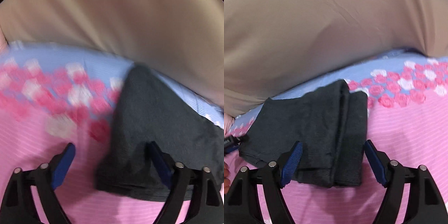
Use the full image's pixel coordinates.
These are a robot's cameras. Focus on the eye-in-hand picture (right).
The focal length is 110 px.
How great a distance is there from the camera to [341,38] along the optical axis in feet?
0.66

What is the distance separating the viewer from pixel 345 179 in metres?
0.11

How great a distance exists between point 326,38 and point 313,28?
3.8cm

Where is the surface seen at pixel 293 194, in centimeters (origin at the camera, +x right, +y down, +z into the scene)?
(-6.8, 13.5, 12.7)

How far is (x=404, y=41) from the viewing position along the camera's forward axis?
0.728 feet

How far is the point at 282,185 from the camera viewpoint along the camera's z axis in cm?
5.7

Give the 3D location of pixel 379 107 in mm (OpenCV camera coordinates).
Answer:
(78, -8, 185)

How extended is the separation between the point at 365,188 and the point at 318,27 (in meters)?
0.28

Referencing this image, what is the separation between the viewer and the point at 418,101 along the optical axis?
0.520 ft

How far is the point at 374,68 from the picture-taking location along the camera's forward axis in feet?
0.87

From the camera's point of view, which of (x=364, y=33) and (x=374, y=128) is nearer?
(x=374, y=128)

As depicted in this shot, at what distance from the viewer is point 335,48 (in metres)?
0.23

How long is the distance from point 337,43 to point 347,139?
8.24 inches

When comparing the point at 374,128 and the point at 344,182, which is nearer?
the point at 344,182

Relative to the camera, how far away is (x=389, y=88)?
0.20 m

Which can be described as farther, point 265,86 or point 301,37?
point 265,86

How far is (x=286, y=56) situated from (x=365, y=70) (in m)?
0.21
